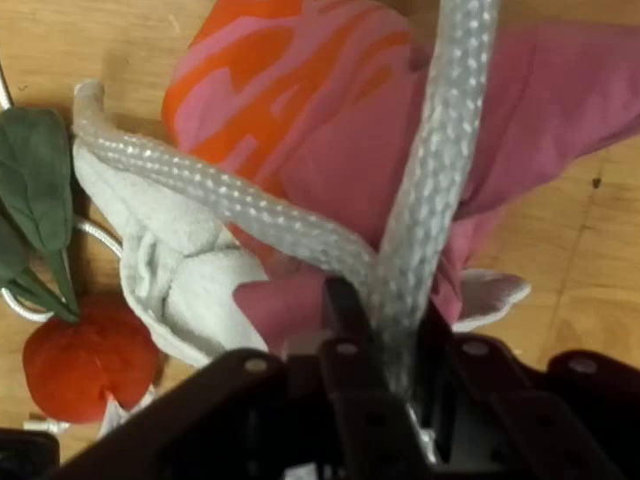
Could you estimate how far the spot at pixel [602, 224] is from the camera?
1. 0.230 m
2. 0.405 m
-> 2
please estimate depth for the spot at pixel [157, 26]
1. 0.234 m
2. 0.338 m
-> 2
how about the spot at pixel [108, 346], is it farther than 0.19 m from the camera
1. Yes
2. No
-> 1
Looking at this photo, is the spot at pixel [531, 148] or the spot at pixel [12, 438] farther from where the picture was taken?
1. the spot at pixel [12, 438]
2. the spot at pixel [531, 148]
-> 1
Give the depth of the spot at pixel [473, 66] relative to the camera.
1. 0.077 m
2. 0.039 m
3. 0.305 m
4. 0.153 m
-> 4
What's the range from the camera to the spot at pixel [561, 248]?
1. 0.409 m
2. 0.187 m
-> 1
